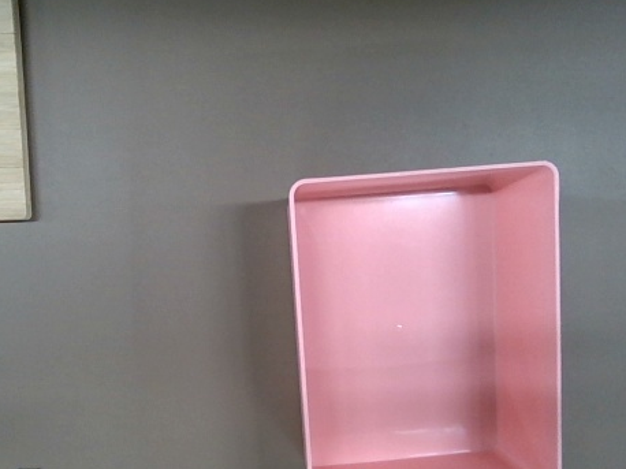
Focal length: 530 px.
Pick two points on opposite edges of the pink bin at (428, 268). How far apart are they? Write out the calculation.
Physical span ~ 25.2 cm
Opposite edges: (299, 351), (559, 334)
Span in the image = sqrt((559 - 299)**2 + (351 - 334)**2) = 261 px
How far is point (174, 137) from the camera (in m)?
0.56
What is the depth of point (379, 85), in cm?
55.6
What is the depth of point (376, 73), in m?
0.56
